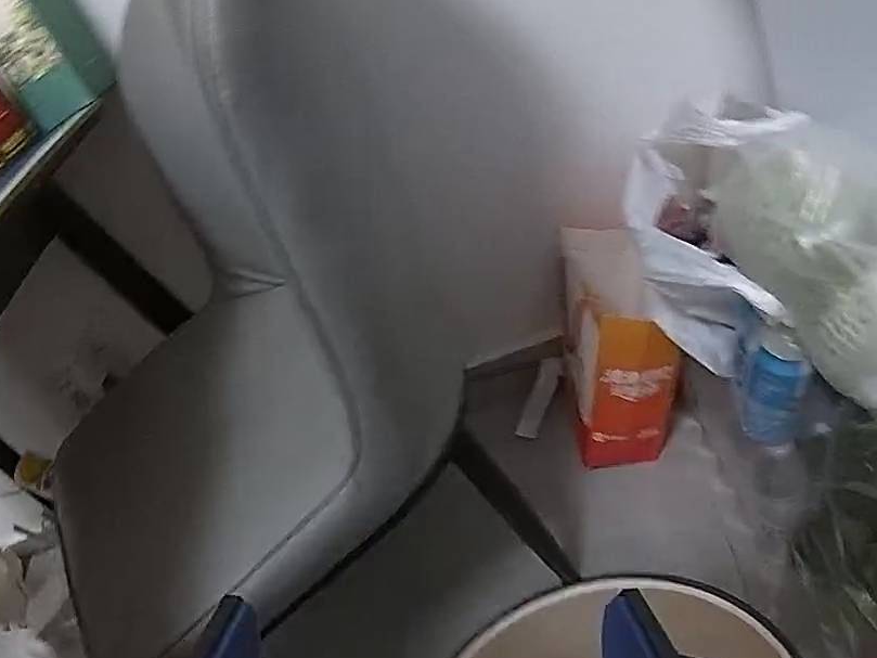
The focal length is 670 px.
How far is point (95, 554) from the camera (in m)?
0.590
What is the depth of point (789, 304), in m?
0.497
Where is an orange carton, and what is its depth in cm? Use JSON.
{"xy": [621, 358], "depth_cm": 76.4}
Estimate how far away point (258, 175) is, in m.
0.348
